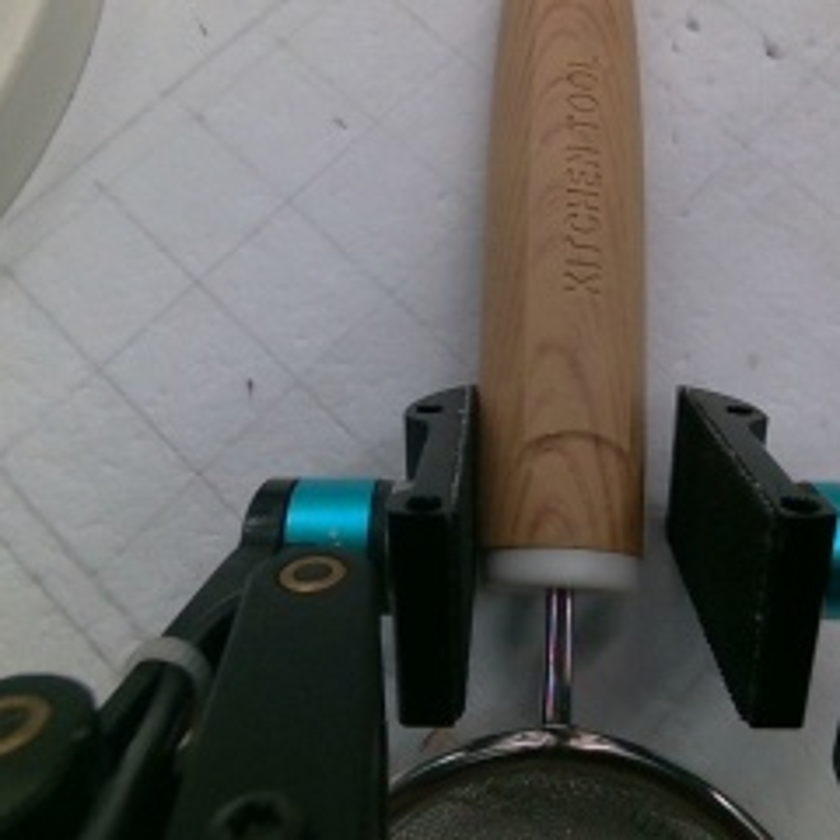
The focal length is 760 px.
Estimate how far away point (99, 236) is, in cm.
12.2
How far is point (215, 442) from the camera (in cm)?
11.3
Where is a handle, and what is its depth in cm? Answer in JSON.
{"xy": [568, 264], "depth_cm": 9.0}
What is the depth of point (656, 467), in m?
0.103
